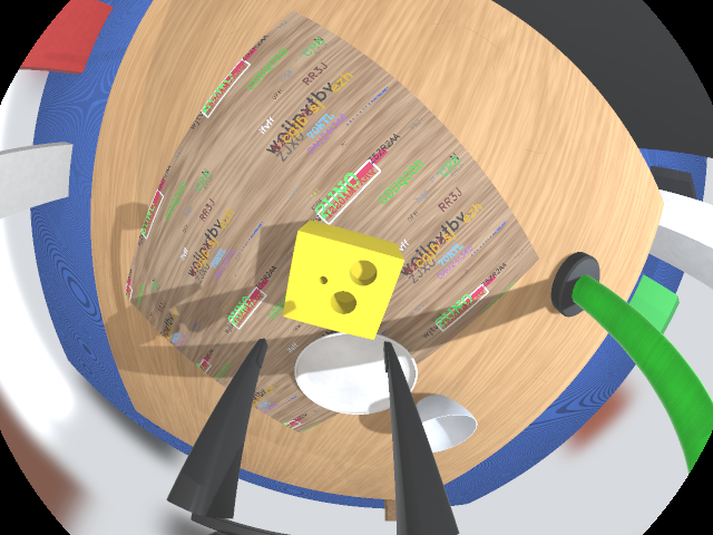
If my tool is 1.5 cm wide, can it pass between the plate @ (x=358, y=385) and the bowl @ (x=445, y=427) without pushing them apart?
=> yep
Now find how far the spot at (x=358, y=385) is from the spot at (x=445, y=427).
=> about 16.8 cm
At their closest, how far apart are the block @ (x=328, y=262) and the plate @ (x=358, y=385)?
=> about 1.9 cm
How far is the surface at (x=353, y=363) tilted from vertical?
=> about 90°
